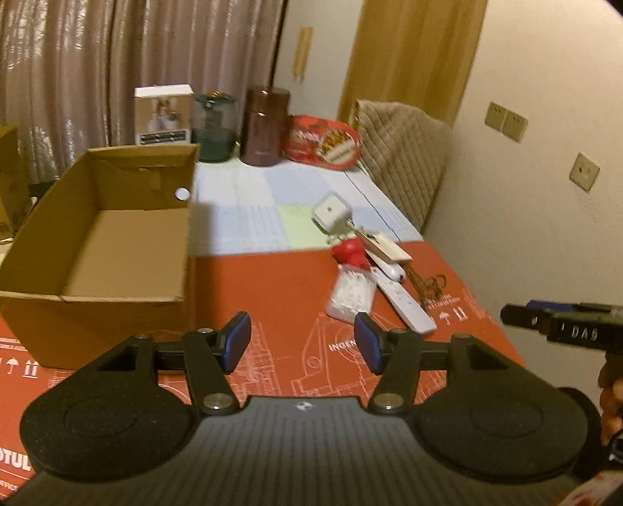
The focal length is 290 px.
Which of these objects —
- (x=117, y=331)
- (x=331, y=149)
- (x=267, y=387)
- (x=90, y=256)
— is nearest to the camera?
(x=117, y=331)

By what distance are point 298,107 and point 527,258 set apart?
101.8 centimetres

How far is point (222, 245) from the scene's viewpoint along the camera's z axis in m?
0.455

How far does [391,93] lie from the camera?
80.5 centimetres

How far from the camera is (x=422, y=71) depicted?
0.779 metres

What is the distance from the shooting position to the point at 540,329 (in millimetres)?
168

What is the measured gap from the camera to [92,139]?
1222 millimetres

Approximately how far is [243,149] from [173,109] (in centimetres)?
20.8

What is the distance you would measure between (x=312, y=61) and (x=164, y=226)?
33.51 inches

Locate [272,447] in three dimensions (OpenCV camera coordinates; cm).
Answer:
(-0.6, 3.9, 4.7)

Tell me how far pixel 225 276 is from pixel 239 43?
1.368m

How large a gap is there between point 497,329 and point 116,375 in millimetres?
525

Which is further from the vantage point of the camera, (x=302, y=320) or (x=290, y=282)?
(x=290, y=282)

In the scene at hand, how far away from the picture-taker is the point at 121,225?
43.6cm

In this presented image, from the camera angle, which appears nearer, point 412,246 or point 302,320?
point 302,320

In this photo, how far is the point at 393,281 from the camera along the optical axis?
0.441m

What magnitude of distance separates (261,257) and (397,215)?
1.132ft

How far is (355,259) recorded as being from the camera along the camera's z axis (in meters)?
0.442

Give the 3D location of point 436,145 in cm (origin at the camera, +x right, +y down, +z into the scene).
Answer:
(46.7, -36.2, 91.2)

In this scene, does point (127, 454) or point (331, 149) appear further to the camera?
point (331, 149)

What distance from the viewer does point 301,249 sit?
1.588ft

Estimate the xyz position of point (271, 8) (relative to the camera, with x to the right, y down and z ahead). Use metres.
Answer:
(-0.169, -1.231, 1.116)

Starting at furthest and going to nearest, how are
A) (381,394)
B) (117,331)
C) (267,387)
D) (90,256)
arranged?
(90,256), (267,387), (117,331), (381,394)
